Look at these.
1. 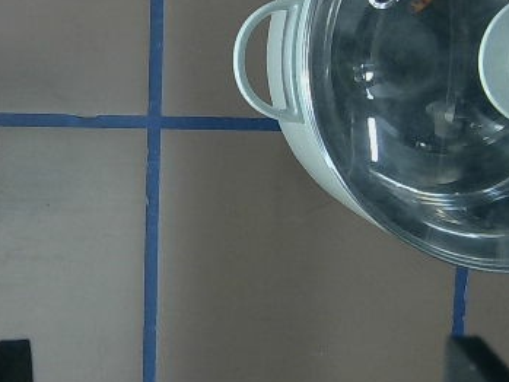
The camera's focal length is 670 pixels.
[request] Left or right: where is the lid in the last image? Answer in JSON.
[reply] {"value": "right"}
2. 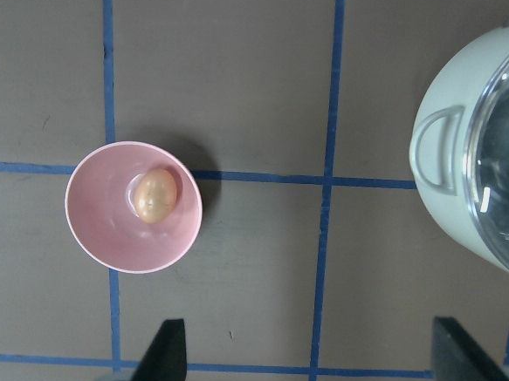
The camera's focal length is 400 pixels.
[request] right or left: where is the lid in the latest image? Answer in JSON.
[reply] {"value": "right"}
